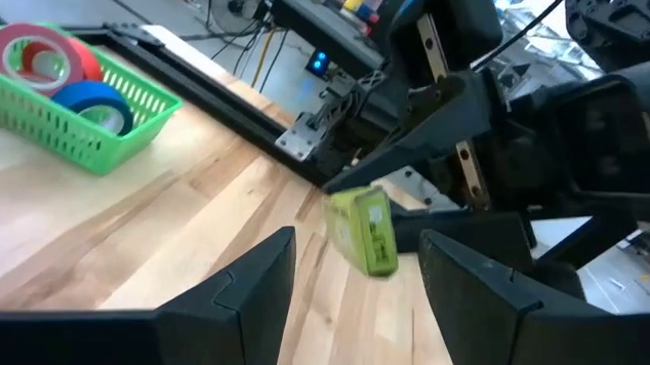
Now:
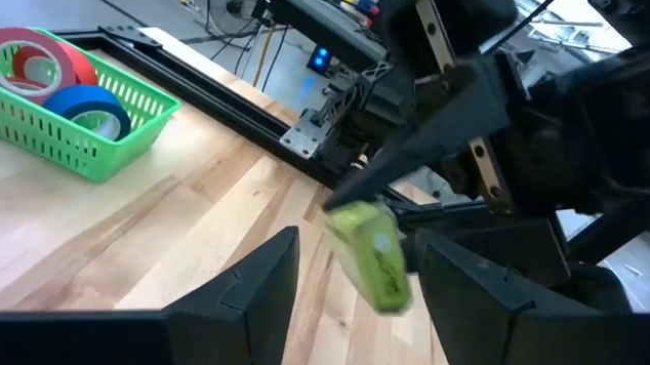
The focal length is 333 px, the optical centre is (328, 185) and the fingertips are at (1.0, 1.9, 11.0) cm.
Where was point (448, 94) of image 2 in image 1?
[440, 101]
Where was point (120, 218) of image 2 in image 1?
[120, 210]
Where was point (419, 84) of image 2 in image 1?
[414, 93]
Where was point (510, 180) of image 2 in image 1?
[488, 180]
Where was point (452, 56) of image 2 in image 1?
[445, 69]
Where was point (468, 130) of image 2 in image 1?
[455, 132]
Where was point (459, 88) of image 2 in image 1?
[450, 96]
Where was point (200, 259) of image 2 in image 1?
[195, 252]
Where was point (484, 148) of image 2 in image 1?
[468, 151]
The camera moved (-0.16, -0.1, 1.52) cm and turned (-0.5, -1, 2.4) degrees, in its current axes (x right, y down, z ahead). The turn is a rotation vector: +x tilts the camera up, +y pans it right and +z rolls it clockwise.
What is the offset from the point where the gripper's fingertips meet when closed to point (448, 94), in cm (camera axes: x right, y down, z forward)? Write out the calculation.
Match in image 1: (440, 101)
Lens distortion: small
Without the rotation = (440, 101) rotated by (0.5, 1, -2.4) degrees = (443, 93)
Disparity in x = 443 - 448 = -5 px, too small to triangulate
Estimated depth ~ 15.2 cm
Right of the camera = (x - centre x) * depth / focal length = (448 - 328) * 15.2 / 333 = 5.5 cm
Down from the camera = (y - centre y) * depth / focal length = (94 - 185) * 15.2 / 333 = -4.2 cm
Offset = (right, down, depth) - fingertips = (5.5, -4.2, 15.2) - (1.0, 1.9, 11.0) = (4.5, -6.1, 4.2) cm
Would closing now pinch that exact spot? no
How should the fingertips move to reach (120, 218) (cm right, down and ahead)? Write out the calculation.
Match in image 1: (120, 210)
Lens distortion: small
Without the rotation = (120, 210) rotated by (0.5, 1, -2.4) degrees = (129, 215)
Disparity in x = 129 - 120 = 9 px, too small to triangulate
Estimated depth ~ 27.5 cm
Right of the camera = (x - centre x) * depth / focal length = (120 - 328) * 27.5 / 333 = -17.2 cm
Down from the camera = (y - centre y) * depth / focal length = (218 - 185) * 27.5 / 333 = 2.7 cm
Offset = (right, down, depth) - fingertips = (-17.2, 2.7, 27.5) - (1.0, 1.9, 11.0) = (-18.2, 0.8, 16.5) cm
Would closing now pinch that exact spot? no
